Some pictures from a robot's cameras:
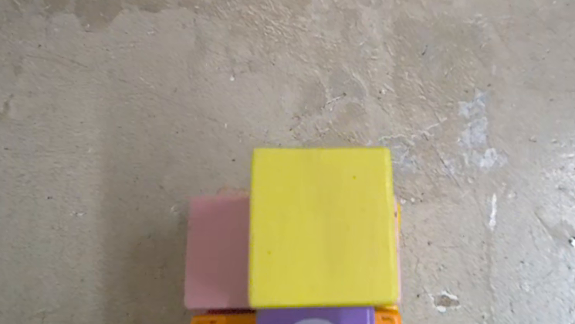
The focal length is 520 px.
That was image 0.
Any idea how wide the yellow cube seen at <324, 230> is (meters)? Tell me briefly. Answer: roughly 0.030 m
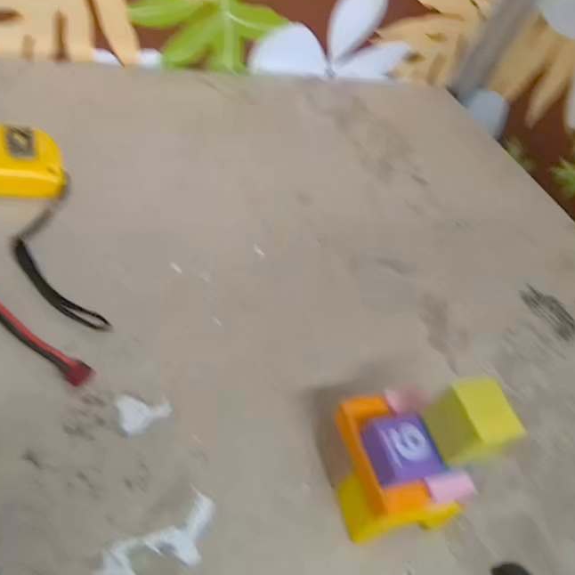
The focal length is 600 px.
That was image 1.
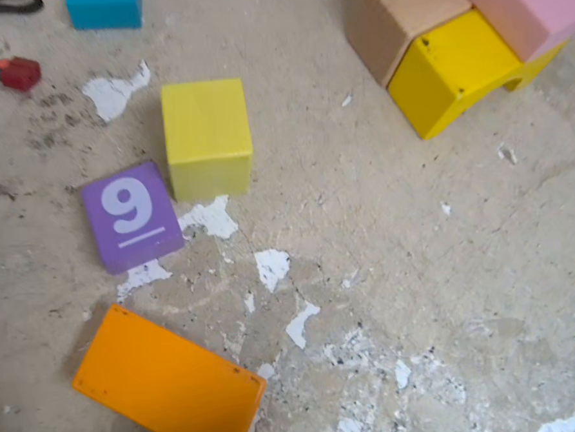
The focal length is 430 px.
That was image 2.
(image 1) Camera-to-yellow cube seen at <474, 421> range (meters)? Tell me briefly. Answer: Around 0.286 m.
